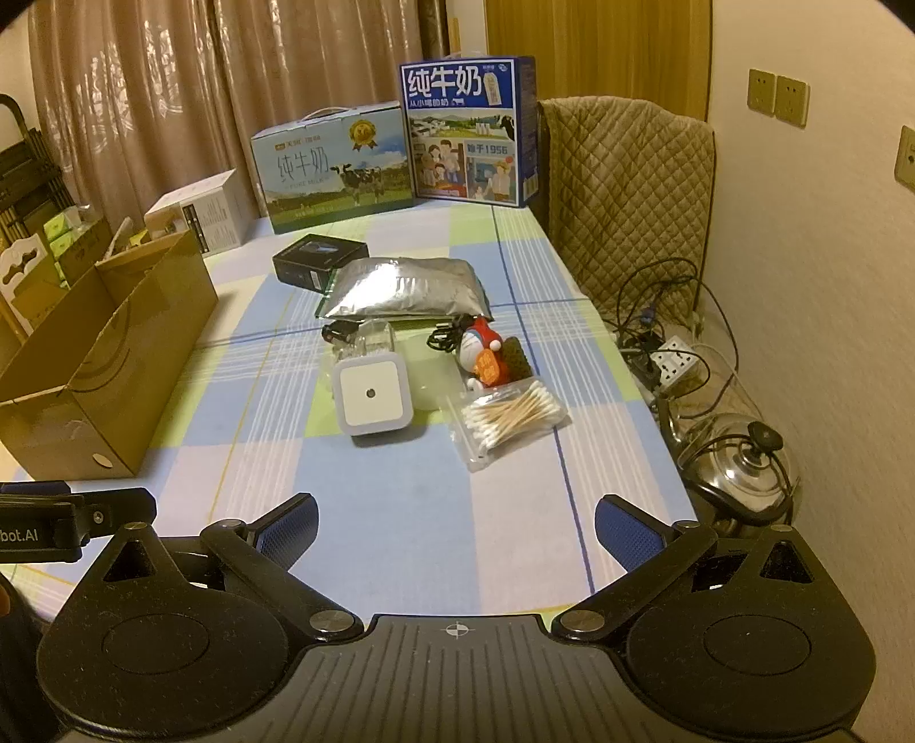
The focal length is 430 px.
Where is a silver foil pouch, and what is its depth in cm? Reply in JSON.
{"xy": [370, 287], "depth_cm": 47.0}
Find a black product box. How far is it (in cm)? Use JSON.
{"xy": [306, 264], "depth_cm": 54.3}
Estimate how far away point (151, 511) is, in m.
0.159
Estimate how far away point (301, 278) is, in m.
0.565
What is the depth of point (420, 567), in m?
0.286
